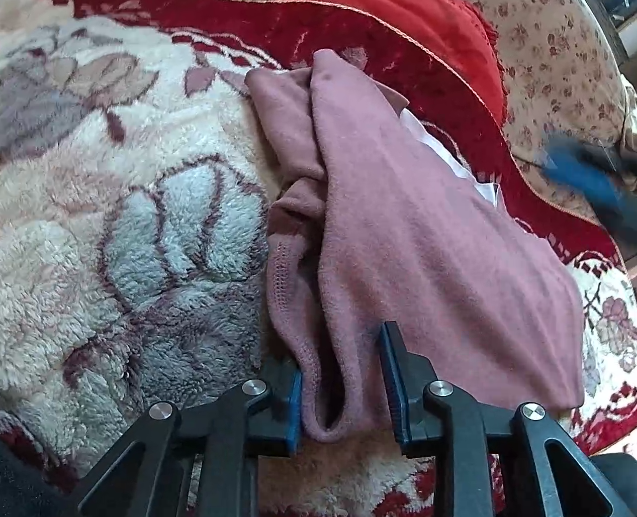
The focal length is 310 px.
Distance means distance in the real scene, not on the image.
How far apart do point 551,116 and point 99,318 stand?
32.66 inches

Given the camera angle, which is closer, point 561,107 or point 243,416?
point 243,416

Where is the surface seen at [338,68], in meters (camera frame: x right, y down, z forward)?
(0.012, -0.135, 0.191)

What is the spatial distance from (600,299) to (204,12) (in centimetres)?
81.6

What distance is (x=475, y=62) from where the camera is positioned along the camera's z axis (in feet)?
1.05

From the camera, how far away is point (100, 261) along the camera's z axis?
0.313 ft

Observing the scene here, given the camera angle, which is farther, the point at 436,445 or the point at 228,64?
the point at 228,64

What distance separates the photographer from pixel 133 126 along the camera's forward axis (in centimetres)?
12.4

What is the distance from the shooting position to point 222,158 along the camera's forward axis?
15.0 centimetres

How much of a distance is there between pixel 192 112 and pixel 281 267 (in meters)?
0.11

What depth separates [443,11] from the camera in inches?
11.15

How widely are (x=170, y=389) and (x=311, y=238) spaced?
8.0cm

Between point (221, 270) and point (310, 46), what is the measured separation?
24.7 centimetres

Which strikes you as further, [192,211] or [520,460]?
[192,211]

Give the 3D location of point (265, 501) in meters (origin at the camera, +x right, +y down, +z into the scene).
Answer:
(-0.025, 0.101, 0.099)

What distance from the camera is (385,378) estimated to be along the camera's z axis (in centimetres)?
8.6

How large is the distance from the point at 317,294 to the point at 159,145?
10.5 cm

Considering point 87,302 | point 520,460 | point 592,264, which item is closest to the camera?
point 520,460

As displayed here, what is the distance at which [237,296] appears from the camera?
12.0 centimetres

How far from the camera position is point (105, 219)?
0.10m

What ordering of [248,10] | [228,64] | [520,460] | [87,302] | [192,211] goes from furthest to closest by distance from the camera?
[248,10] > [228,64] > [192,211] > [87,302] > [520,460]

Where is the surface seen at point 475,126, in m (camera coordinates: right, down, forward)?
(0.191, -0.164, 0.323)

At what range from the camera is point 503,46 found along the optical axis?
414 millimetres
